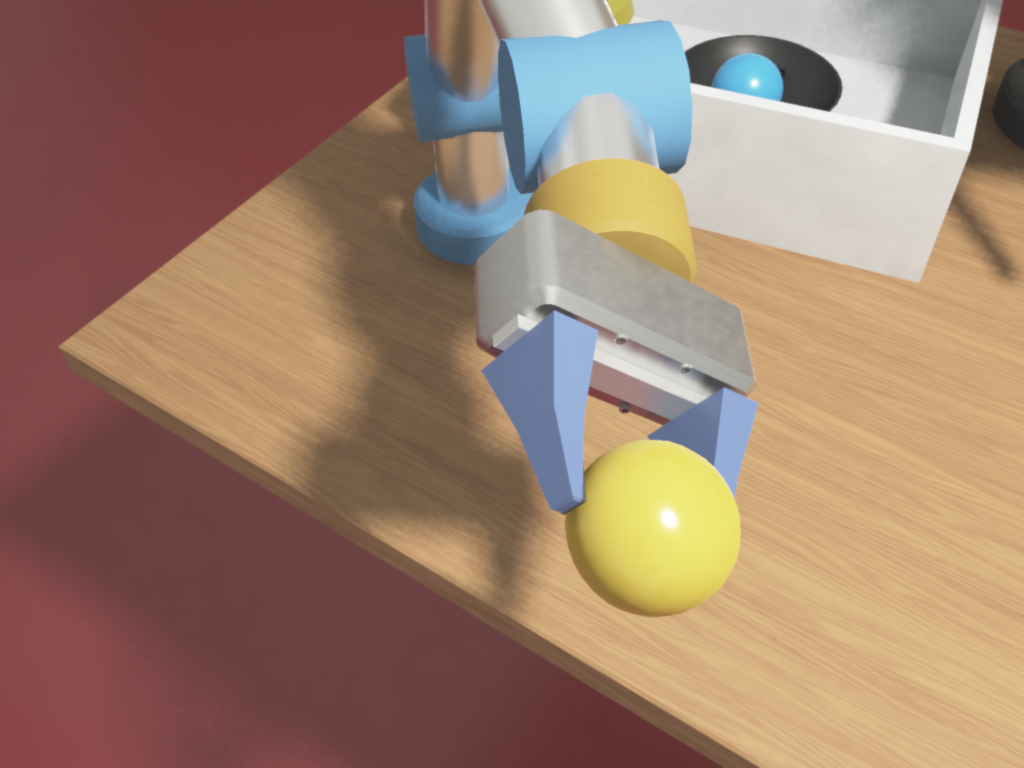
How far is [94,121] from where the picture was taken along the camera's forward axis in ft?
8.137

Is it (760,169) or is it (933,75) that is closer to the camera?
(760,169)

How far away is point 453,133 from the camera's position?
70.8 centimetres

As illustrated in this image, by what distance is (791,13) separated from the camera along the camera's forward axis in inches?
37.51

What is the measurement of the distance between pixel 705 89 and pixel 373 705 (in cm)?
108.0

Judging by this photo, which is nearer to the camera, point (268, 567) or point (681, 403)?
point (681, 403)

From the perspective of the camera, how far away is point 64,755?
4.747ft

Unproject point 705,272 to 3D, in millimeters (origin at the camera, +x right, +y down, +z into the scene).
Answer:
(149, -86, 775)

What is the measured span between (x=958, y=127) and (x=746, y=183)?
0.149 m

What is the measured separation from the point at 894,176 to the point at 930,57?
0.297 meters

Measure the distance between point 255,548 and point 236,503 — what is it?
4.02 inches

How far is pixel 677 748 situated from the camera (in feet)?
4.701

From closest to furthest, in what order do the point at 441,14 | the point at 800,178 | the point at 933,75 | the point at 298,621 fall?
the point at 441,14, the point at 800,178, the point at 933,75, the point at 298,621

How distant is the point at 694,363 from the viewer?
39.4 centimetres

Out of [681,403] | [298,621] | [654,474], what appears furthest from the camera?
[298,621]

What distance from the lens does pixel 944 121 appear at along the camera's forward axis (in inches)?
34.52

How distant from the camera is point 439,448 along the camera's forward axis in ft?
2.197

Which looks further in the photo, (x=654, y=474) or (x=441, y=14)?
(x=441, y=14)

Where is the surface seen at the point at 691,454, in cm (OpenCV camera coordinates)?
(6.2, 2.4, 34.8)

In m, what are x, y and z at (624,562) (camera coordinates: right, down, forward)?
(0.037, 0.058, 0.328)

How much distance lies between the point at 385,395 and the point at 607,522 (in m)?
0.391

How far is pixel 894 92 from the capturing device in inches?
36.27

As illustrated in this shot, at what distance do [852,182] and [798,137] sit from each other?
2.04 inches
